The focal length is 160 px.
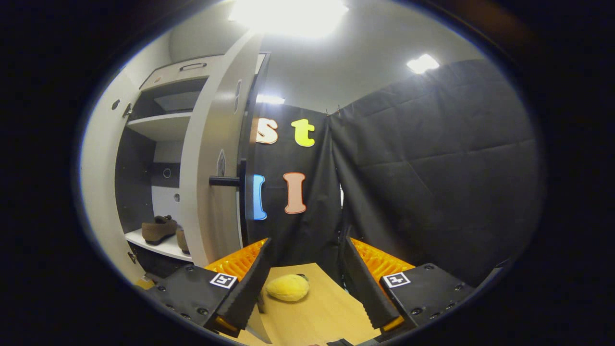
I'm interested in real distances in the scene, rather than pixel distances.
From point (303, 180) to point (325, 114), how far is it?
73.7 centimetres

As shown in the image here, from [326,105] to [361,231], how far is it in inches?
49.18

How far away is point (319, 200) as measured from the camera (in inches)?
43.59

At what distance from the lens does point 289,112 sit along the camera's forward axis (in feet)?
3.79

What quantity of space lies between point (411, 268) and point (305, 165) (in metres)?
1.05

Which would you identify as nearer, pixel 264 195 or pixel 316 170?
pixel 264 195

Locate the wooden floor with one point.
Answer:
[326, 312]

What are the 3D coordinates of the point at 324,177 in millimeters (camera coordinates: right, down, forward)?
(126, 7, 1145)

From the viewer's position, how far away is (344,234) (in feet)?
3.39

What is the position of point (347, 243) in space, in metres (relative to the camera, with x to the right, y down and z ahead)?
(0.039, 0.074, 0.135)

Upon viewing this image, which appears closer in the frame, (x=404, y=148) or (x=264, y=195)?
(x=404, y=148)

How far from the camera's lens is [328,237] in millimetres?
1048

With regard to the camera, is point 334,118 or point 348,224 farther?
point 334,118

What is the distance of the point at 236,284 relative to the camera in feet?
0.21

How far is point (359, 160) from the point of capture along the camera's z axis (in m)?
1.01

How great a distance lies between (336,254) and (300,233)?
1.157 ft

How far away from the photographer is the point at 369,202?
91.6 cm

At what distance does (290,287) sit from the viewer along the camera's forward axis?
438 millimetres
